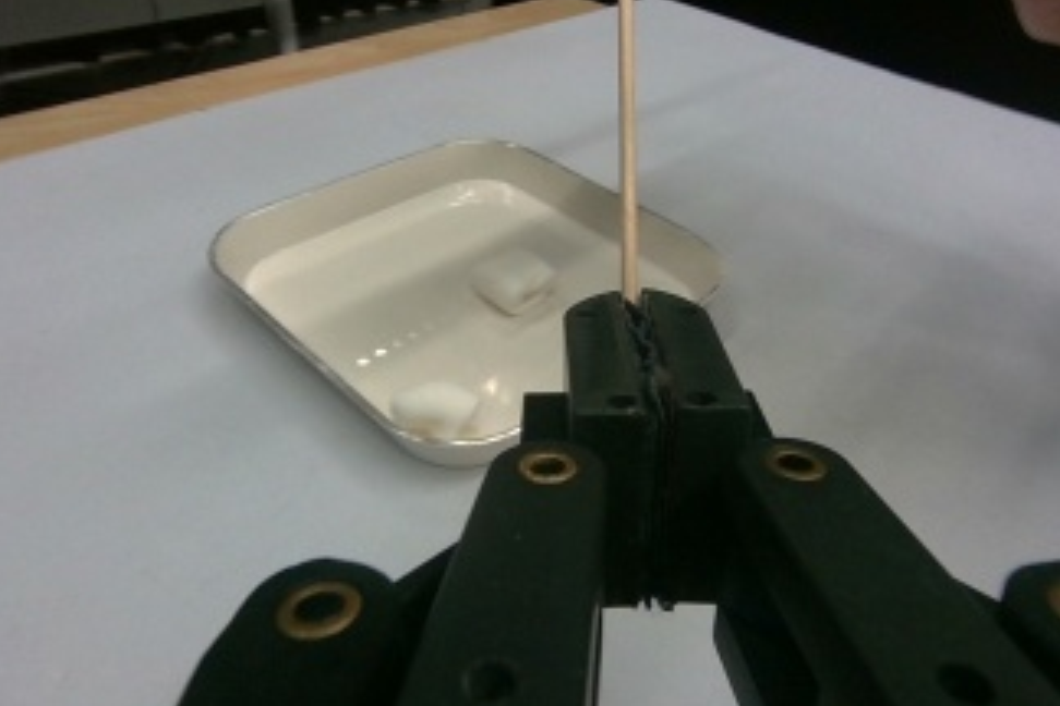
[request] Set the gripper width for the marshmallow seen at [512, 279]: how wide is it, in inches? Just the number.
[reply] 1.0
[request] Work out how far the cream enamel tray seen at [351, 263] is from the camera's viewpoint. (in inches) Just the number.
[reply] 11.0
